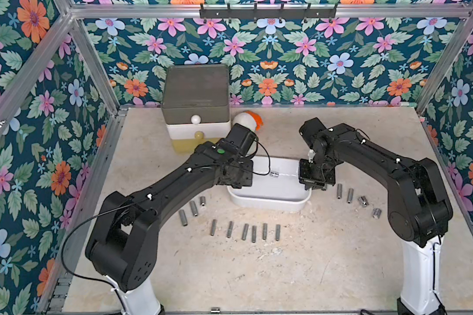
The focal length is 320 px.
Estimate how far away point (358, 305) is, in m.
0.80
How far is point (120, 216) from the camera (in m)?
0.50
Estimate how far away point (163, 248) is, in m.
0.89
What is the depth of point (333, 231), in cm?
92.0
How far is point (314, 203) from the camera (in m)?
0.98
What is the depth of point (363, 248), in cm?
88.9
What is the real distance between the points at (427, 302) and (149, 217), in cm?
56.2
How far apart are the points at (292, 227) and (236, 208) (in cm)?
17.6
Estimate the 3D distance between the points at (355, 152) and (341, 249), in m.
0.36
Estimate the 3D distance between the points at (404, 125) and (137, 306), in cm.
103.8
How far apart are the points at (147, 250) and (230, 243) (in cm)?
45.2
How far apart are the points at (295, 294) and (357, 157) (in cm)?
40.5
